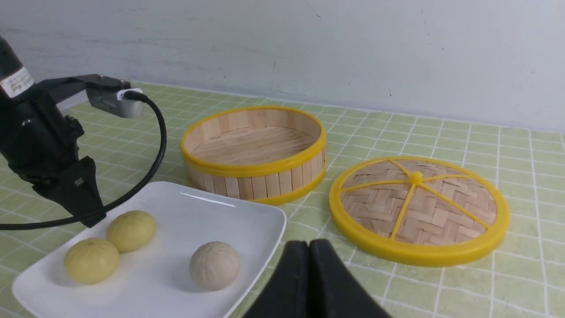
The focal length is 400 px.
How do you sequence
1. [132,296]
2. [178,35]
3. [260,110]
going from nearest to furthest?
[132,296]
[260,110]
[178,35]

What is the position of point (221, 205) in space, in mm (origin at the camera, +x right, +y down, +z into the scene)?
(-95, 53, 547)

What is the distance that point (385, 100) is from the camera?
0.835m

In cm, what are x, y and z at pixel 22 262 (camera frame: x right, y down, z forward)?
(-32.8, 11.7, 49.0)

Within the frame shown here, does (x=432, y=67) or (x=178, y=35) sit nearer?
(x=432, y=67)

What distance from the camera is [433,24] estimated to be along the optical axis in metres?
0.728

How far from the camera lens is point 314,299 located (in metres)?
0.095

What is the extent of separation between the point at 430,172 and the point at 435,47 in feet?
1.004

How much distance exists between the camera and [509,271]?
1.425 feet

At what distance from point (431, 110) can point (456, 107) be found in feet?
0.150

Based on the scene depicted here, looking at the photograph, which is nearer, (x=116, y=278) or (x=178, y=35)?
(x=116, y=278)

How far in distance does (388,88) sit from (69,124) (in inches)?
24.03

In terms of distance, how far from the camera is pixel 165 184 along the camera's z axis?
57.9 centimetres

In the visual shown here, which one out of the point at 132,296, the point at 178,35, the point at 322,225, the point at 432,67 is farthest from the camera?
the point at 178,35

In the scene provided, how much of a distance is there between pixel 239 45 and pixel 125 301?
0.655 m

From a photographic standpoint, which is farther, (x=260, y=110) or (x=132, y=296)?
(x=260, y=110)

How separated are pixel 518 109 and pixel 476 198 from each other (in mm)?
320

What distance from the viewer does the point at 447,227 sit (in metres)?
0.469

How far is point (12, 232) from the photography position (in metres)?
0.543

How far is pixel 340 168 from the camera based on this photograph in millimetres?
642

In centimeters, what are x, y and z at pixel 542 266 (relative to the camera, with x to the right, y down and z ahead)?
(27.5, 11.0, 43.9)

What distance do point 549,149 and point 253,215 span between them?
504 mm

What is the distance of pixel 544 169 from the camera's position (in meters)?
0.611
